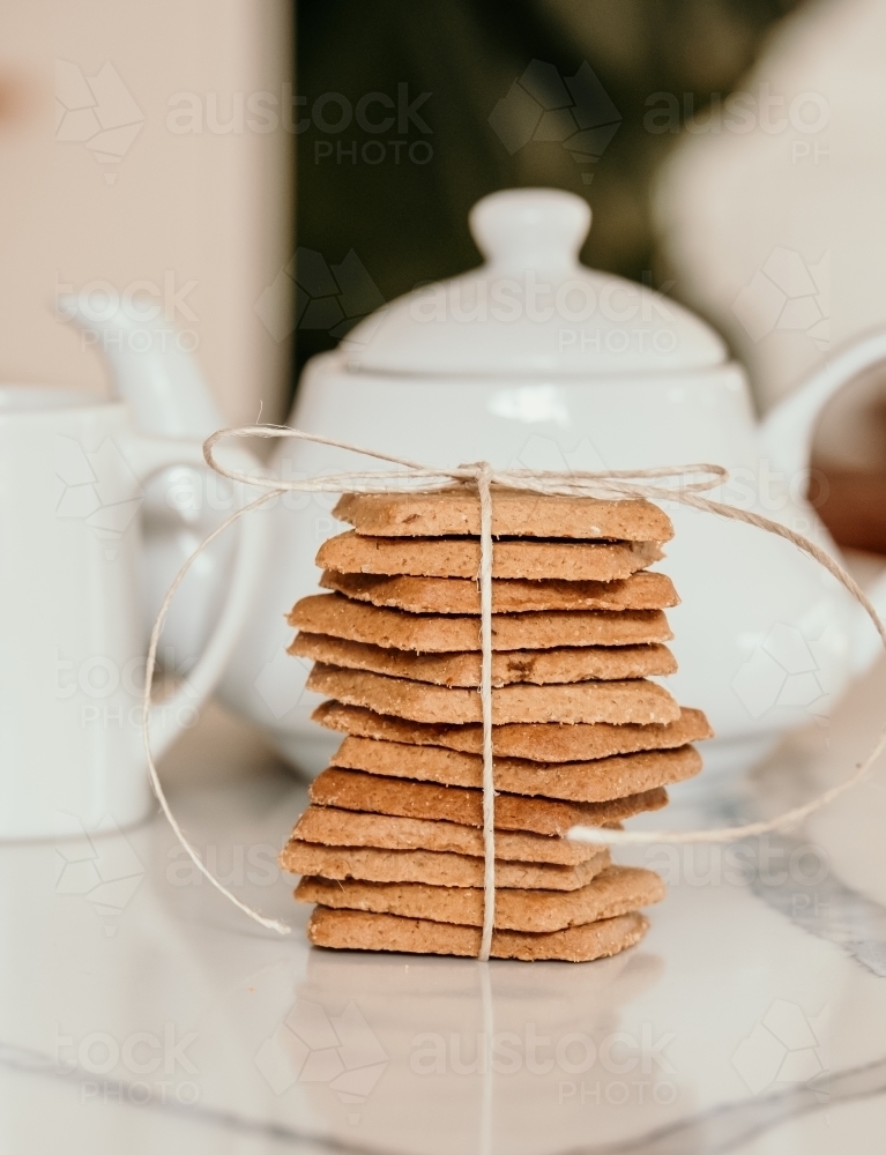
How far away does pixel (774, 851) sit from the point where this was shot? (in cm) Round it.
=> 44 centimeters
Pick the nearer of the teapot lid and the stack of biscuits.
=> the stack of biscuits
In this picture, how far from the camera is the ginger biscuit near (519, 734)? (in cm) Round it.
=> 36 centimeters
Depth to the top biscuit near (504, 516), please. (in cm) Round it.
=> 36 centimeters
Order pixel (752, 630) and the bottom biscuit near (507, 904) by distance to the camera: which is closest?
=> the bottom biscuit near (507, 904)
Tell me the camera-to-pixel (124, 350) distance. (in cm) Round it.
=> 49 centimeters
